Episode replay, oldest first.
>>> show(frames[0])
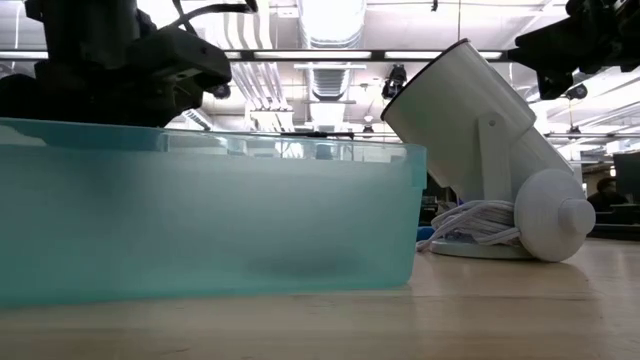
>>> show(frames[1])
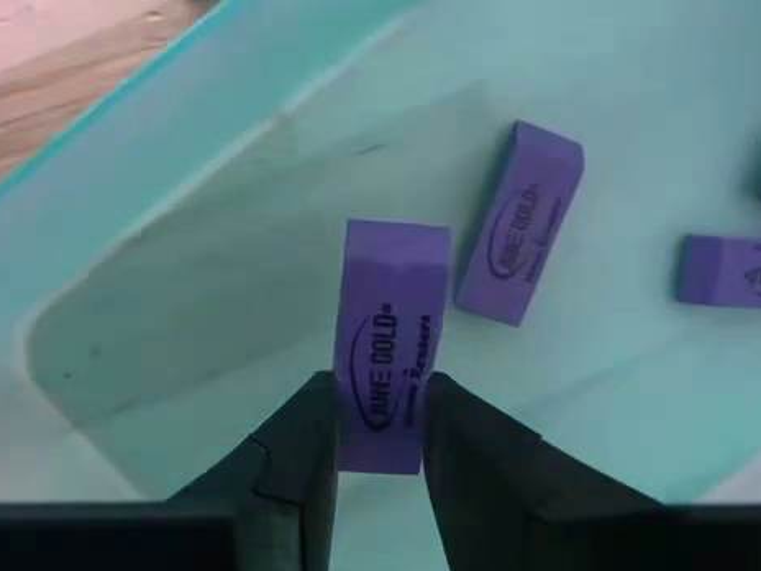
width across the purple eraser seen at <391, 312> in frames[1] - 18 millimetres
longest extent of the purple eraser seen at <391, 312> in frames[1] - 47 millimetres
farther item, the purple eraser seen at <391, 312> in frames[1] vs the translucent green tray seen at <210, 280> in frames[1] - the translucent green tray
